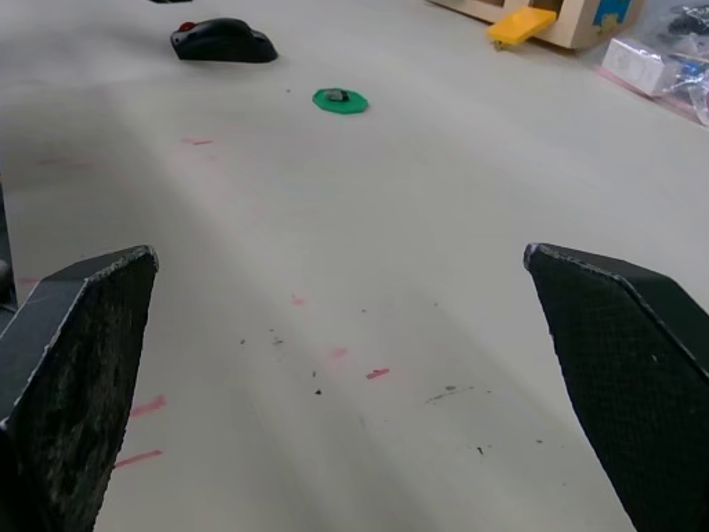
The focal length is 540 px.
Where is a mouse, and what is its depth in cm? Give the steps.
Pixel: (221, 39)
Opposite edges: (171, 37), (269, 42)
Span in the image = sqrt((269 - 171)^2 + (42 - 37)^2) = 98 px
Physical span: about 9.6 cm
Distance from the camera = focal length * physical span / span in the image = 540 * 9.6 / 98 = 52.9 cm
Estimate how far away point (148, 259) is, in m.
0.10
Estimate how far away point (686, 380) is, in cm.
6.3
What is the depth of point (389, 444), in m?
0.20
